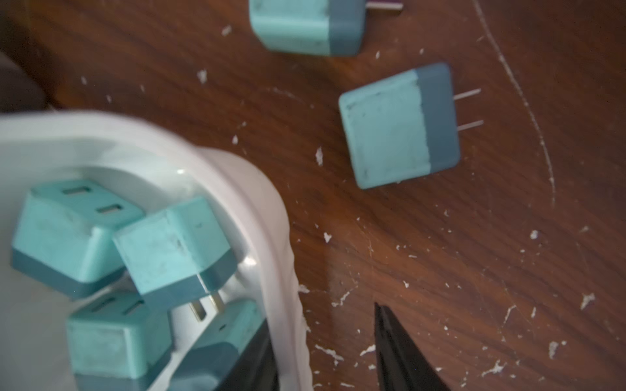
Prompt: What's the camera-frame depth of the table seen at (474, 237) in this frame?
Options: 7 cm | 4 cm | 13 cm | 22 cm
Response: 13 cm

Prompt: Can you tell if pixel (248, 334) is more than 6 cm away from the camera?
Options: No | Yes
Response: Yes

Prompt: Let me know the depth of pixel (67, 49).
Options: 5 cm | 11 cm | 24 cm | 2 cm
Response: 11 cm

